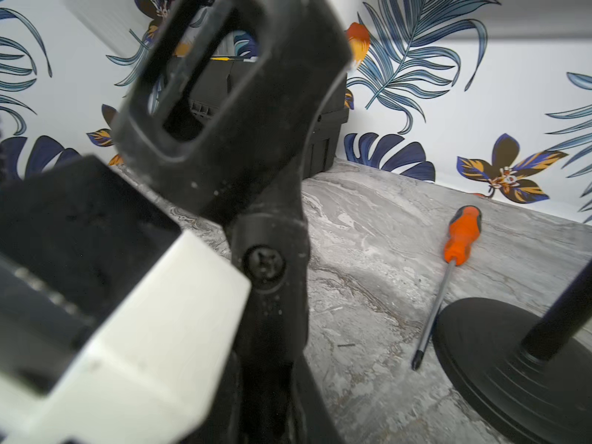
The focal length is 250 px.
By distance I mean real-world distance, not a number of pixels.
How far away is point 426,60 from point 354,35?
14.7 centimetres

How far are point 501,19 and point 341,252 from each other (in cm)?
41.2

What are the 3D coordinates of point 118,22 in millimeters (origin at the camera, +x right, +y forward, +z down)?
(-375, 475, -393)

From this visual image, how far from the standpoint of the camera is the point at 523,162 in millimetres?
460

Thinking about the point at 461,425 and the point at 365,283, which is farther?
the point at 365,283

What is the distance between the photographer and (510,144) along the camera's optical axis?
458mm

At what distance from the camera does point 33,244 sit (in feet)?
0.11

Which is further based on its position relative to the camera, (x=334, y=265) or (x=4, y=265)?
(x=334, y=265)

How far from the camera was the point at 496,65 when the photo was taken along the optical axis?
42.6 centimetres

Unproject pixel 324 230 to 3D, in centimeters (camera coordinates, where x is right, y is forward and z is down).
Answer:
(3.6, 35.3, 1.1)

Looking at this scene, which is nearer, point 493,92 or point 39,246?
point 39,246

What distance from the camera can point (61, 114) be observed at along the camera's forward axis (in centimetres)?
43.9

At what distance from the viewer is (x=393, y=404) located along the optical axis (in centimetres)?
18.8

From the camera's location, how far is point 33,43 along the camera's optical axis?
380mm

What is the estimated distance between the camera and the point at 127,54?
0.51m

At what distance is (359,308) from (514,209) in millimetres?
361

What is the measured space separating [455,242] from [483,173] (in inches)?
10.00
